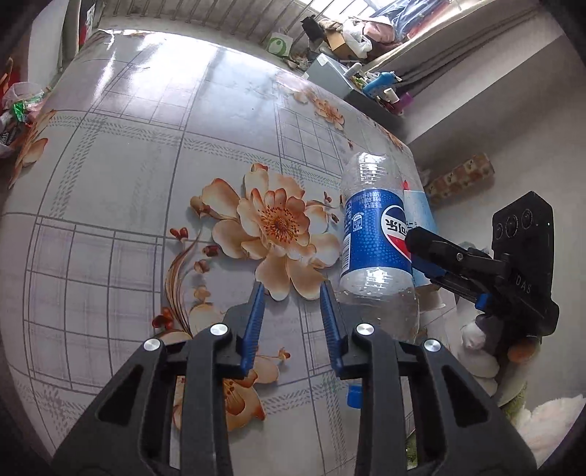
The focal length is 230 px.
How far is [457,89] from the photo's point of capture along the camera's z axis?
3.042ft

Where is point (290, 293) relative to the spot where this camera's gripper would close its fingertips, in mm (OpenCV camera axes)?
(-3, 11, 36)

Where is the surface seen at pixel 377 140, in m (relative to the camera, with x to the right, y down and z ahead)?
(0.172, -0.194, 0.422)

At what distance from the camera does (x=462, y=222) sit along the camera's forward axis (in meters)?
1.471

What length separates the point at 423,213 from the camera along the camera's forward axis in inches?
10.62

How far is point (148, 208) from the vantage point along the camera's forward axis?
0.417 ft

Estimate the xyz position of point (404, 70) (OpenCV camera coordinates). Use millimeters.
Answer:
(734, -1096, 1088)

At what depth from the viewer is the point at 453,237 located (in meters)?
1.530

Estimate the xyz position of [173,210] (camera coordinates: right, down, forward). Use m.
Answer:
(-0.084, -0.015, 0.138)

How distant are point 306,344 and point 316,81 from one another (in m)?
1.223

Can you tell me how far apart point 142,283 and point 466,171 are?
182.4cm

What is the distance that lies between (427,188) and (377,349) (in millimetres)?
1856

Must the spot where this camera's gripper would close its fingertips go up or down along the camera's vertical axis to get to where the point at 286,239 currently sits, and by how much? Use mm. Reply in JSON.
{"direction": "up", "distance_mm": 30}

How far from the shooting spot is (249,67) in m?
0.273

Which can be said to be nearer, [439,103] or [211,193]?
[211,193]

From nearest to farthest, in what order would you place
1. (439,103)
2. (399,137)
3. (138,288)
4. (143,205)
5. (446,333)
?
(138,288), (143,205), (446,333), (439,103), (399,137)

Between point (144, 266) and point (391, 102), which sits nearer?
point (144, 266)

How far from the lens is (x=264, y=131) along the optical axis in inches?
8.89

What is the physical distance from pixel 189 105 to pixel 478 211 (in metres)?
1.952

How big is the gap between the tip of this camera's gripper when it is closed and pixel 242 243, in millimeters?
55

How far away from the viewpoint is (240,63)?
262mm

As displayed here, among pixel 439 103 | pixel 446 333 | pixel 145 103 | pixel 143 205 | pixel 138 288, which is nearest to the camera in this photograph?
pixel 138 288

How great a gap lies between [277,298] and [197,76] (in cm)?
26.1

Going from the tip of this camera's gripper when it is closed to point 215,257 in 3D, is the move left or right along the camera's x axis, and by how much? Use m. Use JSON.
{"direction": "left", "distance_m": 0.053}

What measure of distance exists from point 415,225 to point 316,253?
0.148 metres

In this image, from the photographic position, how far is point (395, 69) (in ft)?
3.541

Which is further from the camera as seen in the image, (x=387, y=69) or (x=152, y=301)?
(x=387, y=69)
